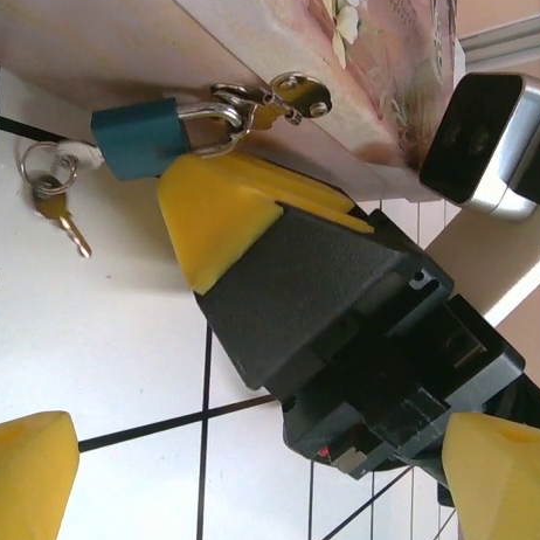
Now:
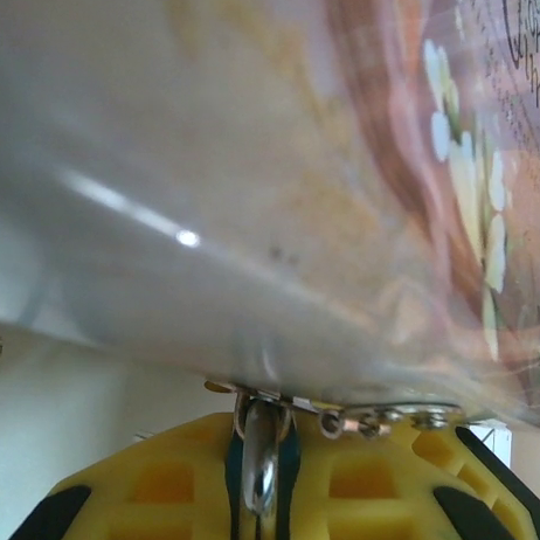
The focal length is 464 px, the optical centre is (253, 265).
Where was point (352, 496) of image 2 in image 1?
on the gripper
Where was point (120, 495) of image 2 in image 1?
on the gripper
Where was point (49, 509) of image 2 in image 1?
on the gripper
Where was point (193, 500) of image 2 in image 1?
on the gripper
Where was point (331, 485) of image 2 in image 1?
on the gripper
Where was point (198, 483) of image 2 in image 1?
on the gripper
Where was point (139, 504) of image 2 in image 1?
on the gripper
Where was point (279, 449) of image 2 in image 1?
on the gripper
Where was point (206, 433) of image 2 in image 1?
on the gripper
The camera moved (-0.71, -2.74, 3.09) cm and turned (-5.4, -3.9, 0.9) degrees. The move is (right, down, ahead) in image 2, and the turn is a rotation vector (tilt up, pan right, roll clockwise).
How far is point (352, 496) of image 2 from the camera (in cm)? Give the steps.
Same point in image 1: it moves with the camera, so can't triangulate
Depth ≈ 6.8 cm
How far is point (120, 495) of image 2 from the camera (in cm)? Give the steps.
Same point in image 1: it moves with the camera, so can't triangulate
Depth ≈ 6.2 cm
